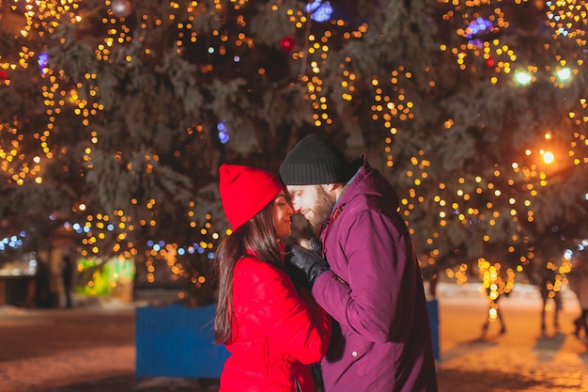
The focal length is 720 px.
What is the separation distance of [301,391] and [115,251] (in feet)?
16.7

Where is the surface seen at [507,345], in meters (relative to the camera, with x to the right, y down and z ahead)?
(3.59, 2.51, 12.09)

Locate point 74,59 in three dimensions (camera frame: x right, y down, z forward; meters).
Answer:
(-1.96, -1.22, 6.41)

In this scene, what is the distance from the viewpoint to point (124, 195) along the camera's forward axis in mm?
6406

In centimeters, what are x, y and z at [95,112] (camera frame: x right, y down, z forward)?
(-208, -87, 752)

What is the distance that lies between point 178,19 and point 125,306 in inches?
547

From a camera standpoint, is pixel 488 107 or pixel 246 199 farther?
pixel 488 107

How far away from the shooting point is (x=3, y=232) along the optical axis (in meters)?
7.14

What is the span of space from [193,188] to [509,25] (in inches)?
162

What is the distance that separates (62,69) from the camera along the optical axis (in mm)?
6473

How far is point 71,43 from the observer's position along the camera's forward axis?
21.2 ft

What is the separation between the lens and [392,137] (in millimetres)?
7617

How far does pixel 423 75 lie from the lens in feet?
23.5

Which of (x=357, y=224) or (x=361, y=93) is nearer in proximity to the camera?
(x=357, y=224)

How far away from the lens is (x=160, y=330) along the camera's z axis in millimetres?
8008

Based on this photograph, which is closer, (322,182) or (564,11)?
(322,182)

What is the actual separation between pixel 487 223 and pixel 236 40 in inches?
132

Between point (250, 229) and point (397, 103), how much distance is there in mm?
4991

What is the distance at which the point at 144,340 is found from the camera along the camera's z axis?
8.01 meters

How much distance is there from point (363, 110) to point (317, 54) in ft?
2.79

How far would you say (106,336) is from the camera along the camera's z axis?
13.3m
